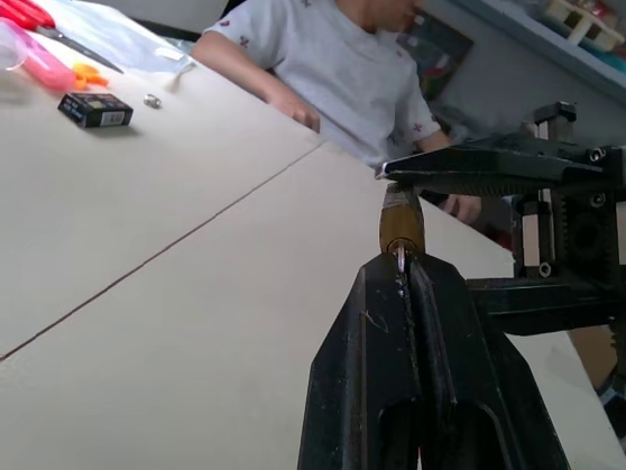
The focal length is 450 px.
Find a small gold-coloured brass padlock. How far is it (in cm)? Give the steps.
Pixel: (401, 218)
Edges: (380, 218), (423, 218)
Size in pixels = 423 - 380 = 43 px
True size ~ 1.1 cm
Distance = focal length * true size / size in pixels = 450 * 1.1 / 43 = 11.5 cm
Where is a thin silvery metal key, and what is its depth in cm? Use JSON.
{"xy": [401, 257], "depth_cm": 9.8}
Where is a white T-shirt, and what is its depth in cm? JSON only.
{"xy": [325, 63], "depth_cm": 91.8}
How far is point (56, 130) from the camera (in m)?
0.333
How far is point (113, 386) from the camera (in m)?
0.194
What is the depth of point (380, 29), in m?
0.936
